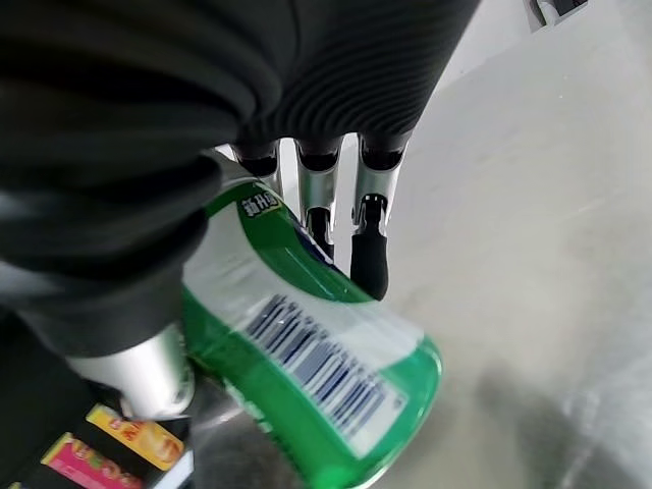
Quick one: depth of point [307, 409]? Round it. Roughly 8 cm from the viewpoint.
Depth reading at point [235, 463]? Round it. It's about 12 cm away.
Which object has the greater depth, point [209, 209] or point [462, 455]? It's point [462, 455].
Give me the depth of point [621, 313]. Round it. Point [621, 313] sits about 13 cm away.
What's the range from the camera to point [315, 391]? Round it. It's about 8 cm away.
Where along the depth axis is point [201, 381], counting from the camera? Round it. 8 cm from the camera.
